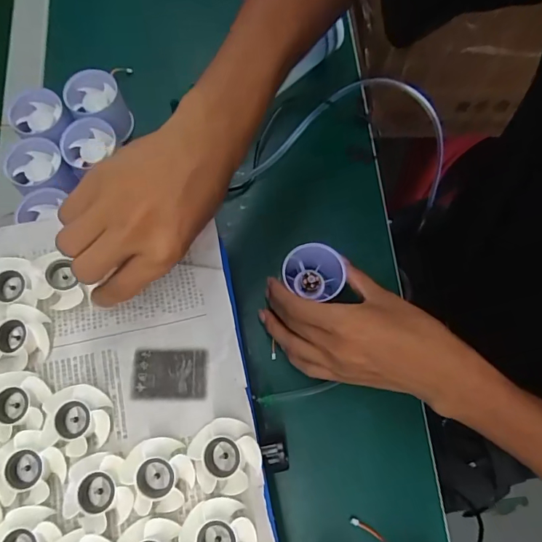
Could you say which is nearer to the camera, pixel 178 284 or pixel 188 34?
pixel 178 284

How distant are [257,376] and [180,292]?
4.41 inches

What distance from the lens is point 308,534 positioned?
0.339m

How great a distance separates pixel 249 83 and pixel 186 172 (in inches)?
2.93

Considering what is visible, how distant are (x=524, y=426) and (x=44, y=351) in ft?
1.121

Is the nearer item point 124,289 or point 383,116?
point 124,289

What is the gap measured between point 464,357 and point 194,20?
106.4 cm

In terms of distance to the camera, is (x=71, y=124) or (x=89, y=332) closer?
(x=89, y=332)

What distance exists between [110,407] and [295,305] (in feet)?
0.496

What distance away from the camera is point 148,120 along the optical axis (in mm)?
1314

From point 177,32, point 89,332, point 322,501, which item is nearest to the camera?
point 89,332

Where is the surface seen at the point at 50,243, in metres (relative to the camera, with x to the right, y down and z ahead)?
(-0.163, -0.020, 0.311)

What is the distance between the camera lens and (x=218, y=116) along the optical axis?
270mm

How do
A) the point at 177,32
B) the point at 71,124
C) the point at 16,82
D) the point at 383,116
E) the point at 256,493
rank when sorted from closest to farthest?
the point at 256,493 < the point at 71,124 < the point at 383,116 < the point at 177,32 < the point at 16,82

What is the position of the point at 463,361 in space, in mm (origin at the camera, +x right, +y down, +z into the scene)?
(138, 65, 316)

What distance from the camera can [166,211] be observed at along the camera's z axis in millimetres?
245

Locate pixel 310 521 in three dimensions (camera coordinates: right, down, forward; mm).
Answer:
(31, 203, 343)

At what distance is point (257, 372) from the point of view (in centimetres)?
37.3

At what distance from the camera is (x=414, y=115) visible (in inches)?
28.72

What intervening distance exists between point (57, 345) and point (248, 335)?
0.543ft

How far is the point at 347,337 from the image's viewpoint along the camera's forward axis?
1.061 feet

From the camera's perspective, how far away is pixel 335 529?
0.343 metres

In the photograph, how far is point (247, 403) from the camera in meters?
0.278
